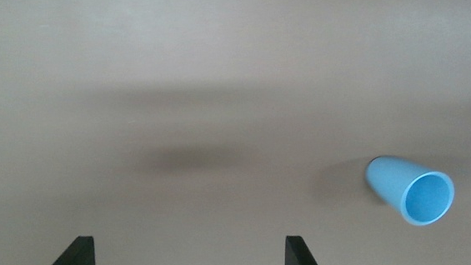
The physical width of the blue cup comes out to 0.076 m.
